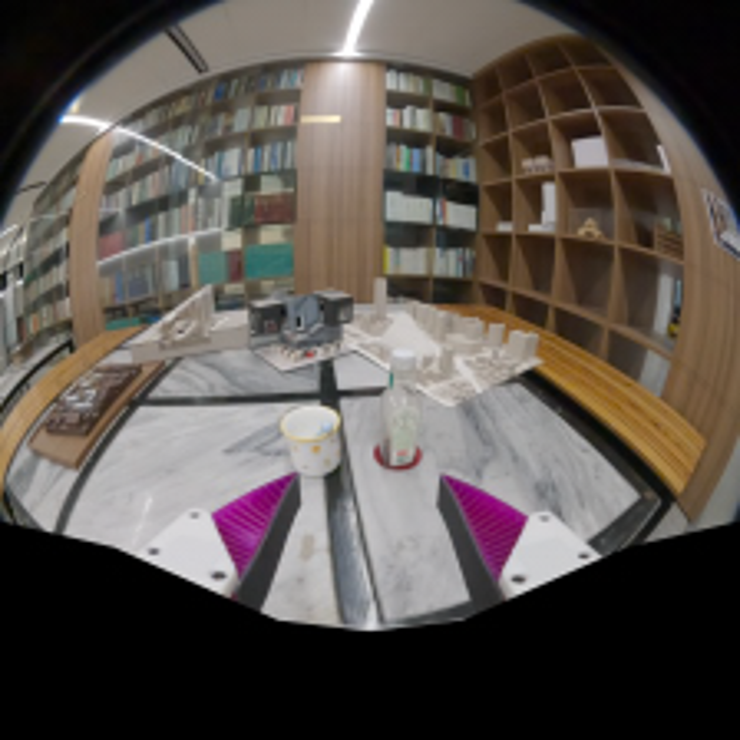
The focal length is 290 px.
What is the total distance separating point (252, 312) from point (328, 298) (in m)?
0.262

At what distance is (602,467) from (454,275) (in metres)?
2.476

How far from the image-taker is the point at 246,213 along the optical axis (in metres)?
2.020

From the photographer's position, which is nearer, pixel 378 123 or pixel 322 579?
pixel 322 579

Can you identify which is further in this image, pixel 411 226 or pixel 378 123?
pixel 411 226

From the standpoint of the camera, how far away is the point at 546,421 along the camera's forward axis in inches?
24.05

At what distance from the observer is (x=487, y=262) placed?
8.420ft

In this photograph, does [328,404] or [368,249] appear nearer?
[328,404]

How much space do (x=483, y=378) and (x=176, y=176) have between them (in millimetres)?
2918

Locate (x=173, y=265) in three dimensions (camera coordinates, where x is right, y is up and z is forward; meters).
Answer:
(-1.804, 0.944, 2.057)

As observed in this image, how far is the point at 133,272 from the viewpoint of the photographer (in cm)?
195.8

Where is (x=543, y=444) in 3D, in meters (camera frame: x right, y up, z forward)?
(0.375, -0.163, 0.531)

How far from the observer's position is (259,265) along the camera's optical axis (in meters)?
2.234

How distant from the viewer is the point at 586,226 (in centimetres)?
126.2

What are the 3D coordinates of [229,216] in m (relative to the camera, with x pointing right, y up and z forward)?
(-1.204, 1.304, 1.999)

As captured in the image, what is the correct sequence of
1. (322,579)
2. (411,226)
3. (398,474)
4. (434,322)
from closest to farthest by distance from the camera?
(322,579), (398,474), (434,322), (411,226)

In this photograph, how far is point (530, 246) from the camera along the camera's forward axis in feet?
6.678

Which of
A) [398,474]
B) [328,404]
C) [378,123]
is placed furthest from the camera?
[378,123]

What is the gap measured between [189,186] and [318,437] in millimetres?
2698

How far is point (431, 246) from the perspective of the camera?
246.5 cm

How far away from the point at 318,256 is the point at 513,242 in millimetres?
1637

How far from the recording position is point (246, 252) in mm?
2169

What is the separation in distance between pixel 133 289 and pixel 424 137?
319.3 cm
